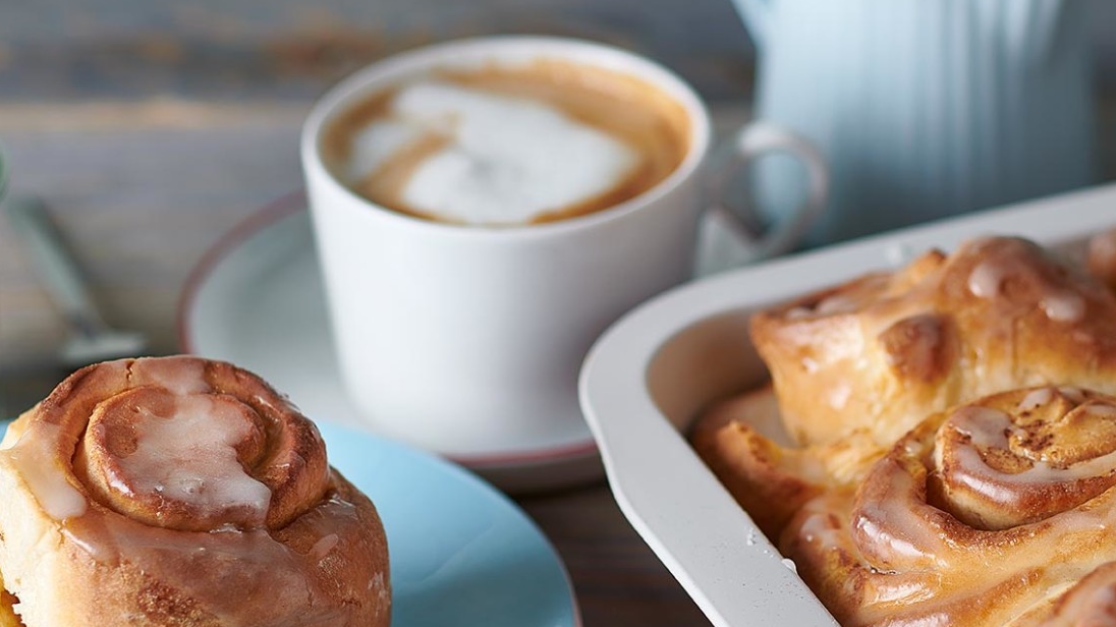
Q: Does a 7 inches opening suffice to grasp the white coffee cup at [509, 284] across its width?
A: Yes
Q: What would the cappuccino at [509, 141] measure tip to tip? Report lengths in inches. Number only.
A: 3.5
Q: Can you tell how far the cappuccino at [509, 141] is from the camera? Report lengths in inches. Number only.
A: 28.0
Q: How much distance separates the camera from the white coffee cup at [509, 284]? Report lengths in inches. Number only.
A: 26.3
